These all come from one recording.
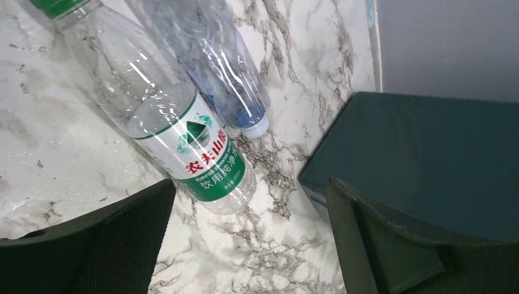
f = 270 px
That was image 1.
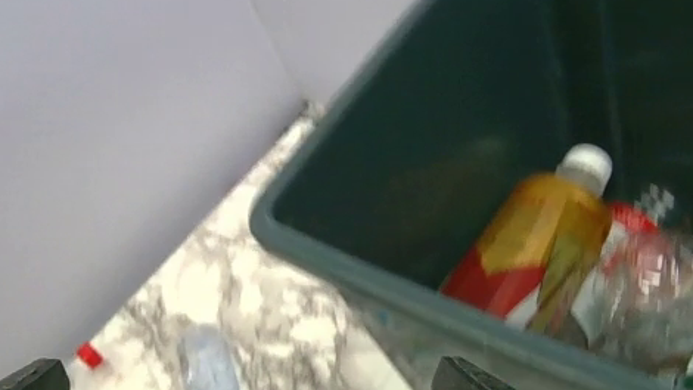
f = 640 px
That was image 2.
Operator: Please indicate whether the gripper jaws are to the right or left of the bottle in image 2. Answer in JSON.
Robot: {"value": "left"}
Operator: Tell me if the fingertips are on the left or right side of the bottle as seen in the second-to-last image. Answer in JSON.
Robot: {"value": "right"}
